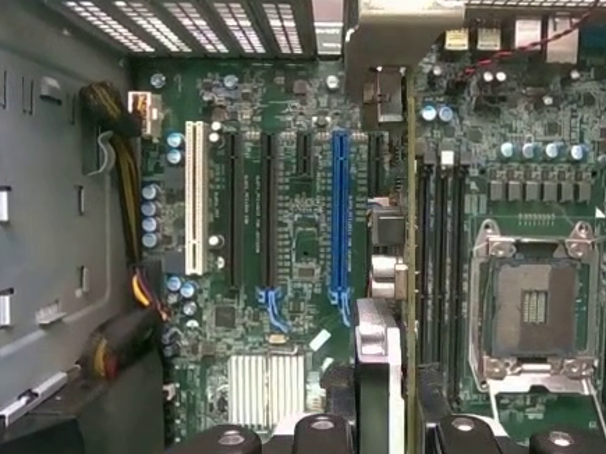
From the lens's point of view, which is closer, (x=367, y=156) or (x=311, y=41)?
(x=311, y=41)

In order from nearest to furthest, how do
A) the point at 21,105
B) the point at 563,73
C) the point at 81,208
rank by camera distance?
the point at 21,105
the point at 81,208
the point at 563,73

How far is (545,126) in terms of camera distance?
31.2 centimetres

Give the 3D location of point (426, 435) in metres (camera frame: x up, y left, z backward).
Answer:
(-0.043, -0.026, -0.113)

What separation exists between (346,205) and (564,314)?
146mm

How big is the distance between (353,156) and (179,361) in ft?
0.527

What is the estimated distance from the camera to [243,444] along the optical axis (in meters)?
0.099

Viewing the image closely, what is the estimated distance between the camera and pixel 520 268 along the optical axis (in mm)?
315

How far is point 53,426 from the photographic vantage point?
21.3 centimetres

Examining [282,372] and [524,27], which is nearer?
[524,27]

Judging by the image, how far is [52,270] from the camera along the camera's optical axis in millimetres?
249

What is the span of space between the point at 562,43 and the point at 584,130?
5.8 cm

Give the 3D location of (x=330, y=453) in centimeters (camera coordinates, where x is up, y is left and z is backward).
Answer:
(-4.0, -0.5, -9.6)

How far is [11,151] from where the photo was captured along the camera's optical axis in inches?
8.53

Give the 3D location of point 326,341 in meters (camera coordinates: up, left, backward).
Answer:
(-0.068, -0.015, -0.329)

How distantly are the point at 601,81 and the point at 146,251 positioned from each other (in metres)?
0.286

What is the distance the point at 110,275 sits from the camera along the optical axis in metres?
0.309

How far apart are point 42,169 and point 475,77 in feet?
0.760

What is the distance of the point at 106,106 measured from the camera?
0.851ft

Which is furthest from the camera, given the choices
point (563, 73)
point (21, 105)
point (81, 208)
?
point (563, 73)

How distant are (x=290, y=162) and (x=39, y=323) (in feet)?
0.507

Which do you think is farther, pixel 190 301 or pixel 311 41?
pixel 190 301

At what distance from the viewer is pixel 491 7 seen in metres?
0.274
